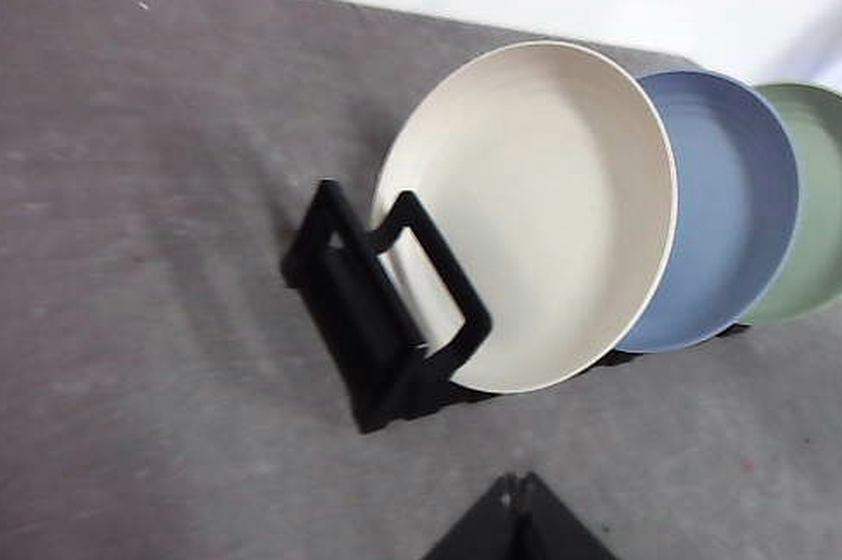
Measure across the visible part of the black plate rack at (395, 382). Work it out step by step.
Real span ≈ 14.4 cm
Edges: (329, 180), (442, 406)
Span in pixels = sqrt((442 - 329)^2 + (406 - 180)^2) = 253 px
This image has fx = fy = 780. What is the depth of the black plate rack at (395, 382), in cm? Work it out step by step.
Depth = focal length * real span / span in pixels = 780 * 14.4 / 253 = 44.4 cm
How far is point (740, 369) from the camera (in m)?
0.665
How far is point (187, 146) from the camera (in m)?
0.512
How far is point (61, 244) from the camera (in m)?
0.420
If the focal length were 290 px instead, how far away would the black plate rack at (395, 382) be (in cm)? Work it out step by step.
Depth = focal length * real span / span in pixels = 290 * 14.4 / 253 = 16.5 cm
